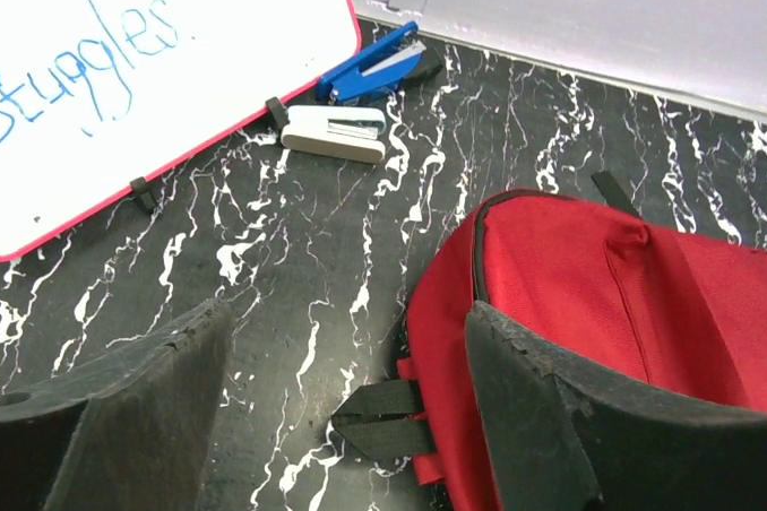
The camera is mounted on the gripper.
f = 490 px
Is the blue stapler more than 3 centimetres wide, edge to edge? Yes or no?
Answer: yes
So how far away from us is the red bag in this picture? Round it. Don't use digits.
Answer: thirty-eight centimetres
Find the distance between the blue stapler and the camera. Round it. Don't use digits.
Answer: fifty-four centimetres
